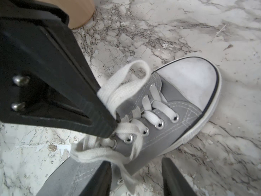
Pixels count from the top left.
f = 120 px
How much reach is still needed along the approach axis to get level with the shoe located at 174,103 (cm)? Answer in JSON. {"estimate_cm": 4.3}
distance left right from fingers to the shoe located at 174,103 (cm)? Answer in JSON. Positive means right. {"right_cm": 4.0}
